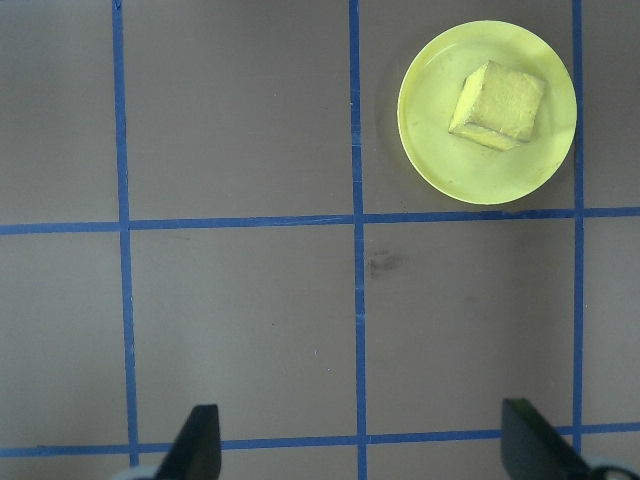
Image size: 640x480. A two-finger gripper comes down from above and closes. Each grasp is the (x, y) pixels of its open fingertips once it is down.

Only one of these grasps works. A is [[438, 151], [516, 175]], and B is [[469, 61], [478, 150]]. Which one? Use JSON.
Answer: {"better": "B", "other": "misses"}

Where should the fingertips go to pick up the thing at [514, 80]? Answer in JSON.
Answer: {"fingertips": [[456, 93], [523, 148]]}

